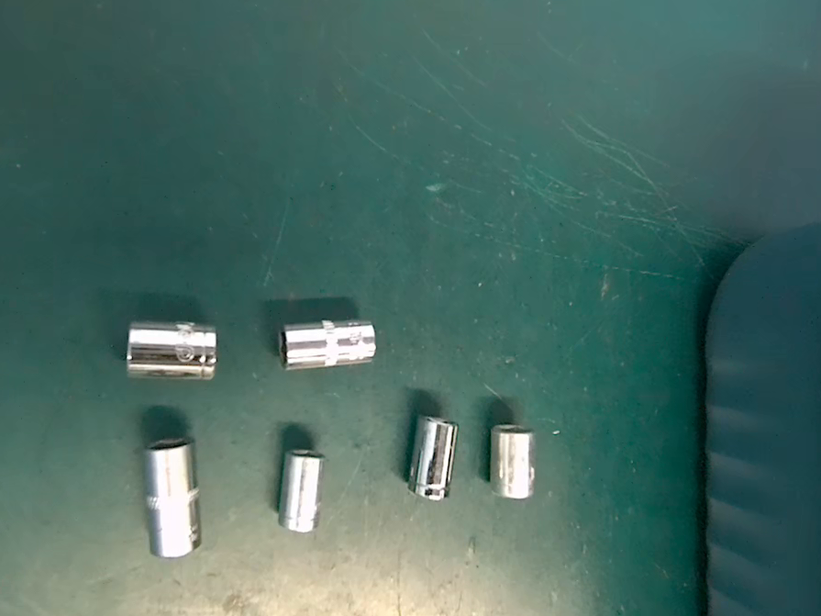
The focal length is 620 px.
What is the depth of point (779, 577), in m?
0.186
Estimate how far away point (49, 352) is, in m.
0.150
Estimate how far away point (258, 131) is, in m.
0.167
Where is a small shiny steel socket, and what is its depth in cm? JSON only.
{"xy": [170, 464], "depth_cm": 14.9}
